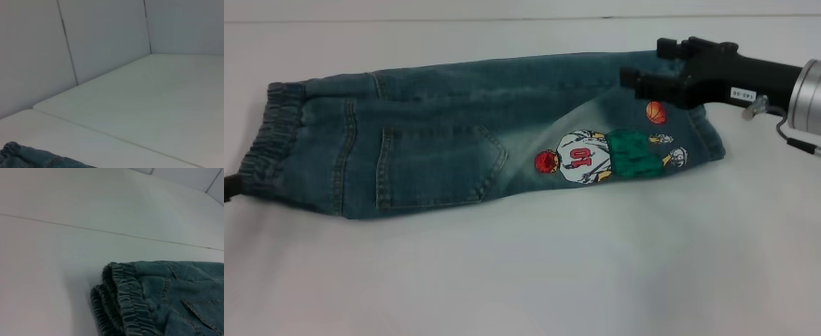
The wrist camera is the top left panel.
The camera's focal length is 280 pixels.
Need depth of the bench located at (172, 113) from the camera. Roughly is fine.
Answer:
About 0.65 meters.
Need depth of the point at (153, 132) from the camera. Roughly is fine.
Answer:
About 0.58 meters.
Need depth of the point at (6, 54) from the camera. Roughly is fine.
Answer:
About 0.82 meters.
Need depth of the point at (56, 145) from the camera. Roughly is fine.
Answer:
About 0.60 meters.
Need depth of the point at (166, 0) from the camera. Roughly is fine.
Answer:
About 1.07 meters.
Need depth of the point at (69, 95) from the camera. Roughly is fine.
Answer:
About 0.92 meters.
